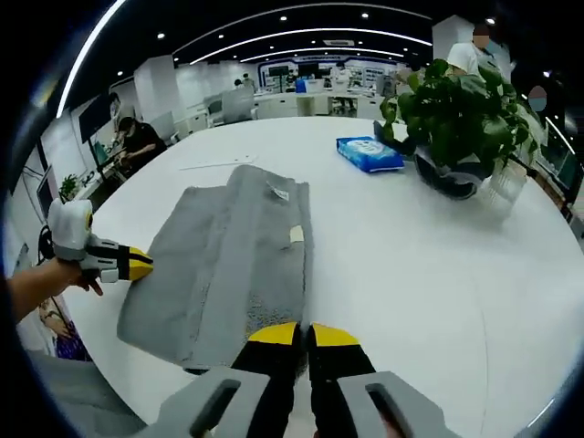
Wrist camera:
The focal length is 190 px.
Can you tell if the beige label at column 296, row 234 is closer to the camera than the white tag at column 277, row 192?
Yes
Who's closer to the camera, the towel at column 218, row 255 or the point at column 163, row 151?
The towel at column 218, row 255
Between the towel at column 218, row 255 and the point at column 232, row 372, what's the distance?
19.7 centimeters
I want to know how far the point at column 222, row 347 is from the camera.
14.0 centimeters
Need depth of the point at column 411, row 347 from the camera.
14.6 centimeters
What's nearer the camera in this picture, the point at column 232, row 372 or the point at column 210, row 121?
The point at column 232, row 372
how far away is the white tag at column 277, row 192 from the point at column 222, row 347
24.5 centimeters
